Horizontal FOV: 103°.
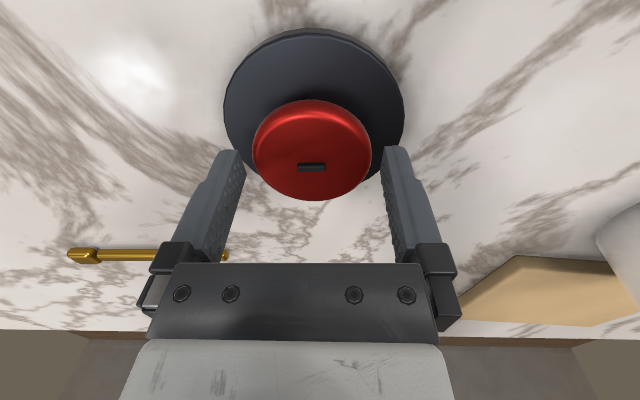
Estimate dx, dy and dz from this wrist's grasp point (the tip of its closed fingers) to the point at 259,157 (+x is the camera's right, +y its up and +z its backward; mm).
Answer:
(-25, 1, 3)

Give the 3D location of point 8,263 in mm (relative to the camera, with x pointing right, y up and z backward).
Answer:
(-373, -76, -309)

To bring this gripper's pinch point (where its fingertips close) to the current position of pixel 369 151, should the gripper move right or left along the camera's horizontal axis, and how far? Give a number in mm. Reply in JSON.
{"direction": "right", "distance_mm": 28}

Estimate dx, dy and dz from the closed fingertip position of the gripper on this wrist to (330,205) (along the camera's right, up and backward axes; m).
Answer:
(0.013, -0.024, -0.082)

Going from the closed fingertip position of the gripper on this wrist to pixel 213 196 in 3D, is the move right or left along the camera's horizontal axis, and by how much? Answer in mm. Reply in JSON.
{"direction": "left", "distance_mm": 39}

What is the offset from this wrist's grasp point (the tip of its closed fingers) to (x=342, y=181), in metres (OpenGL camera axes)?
(0.016, -0.010, -0.008)

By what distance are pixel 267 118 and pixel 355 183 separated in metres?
0.055

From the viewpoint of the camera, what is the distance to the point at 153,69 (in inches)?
5.21

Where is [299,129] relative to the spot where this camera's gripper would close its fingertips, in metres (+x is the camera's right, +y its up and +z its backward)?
(-0.005, 0.011, 0.016)

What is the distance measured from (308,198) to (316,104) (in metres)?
0.055

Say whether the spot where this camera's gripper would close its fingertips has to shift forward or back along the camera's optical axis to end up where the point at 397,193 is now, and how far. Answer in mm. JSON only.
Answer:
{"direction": "back", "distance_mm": 28}

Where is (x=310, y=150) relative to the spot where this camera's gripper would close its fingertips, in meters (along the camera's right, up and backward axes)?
(0.000, 0.004, 0.007)

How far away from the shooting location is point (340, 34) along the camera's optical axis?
112 mm

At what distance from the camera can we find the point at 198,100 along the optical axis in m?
0.145

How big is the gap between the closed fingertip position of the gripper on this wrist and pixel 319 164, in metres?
0.006

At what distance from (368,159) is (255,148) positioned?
2.14 inches

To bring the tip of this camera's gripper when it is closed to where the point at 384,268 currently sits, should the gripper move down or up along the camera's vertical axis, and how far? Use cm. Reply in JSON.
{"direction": "down", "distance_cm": 3.8}

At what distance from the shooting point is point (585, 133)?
0.154 meters

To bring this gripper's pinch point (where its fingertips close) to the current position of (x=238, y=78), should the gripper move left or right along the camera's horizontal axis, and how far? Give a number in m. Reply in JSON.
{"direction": "left", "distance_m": 0.035}

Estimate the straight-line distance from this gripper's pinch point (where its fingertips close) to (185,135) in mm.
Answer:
90
